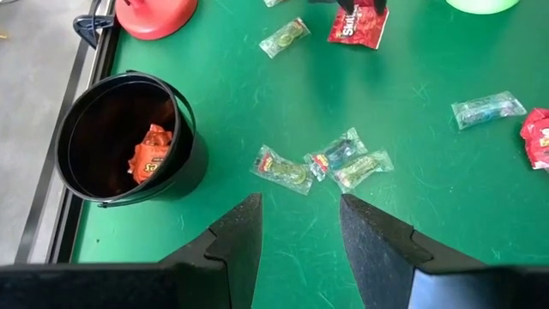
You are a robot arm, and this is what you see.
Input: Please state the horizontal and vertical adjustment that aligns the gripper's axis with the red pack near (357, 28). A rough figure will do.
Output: Right by 0.11 m, up by 0.09 m
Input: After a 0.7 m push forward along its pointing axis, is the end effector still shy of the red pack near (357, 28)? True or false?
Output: False
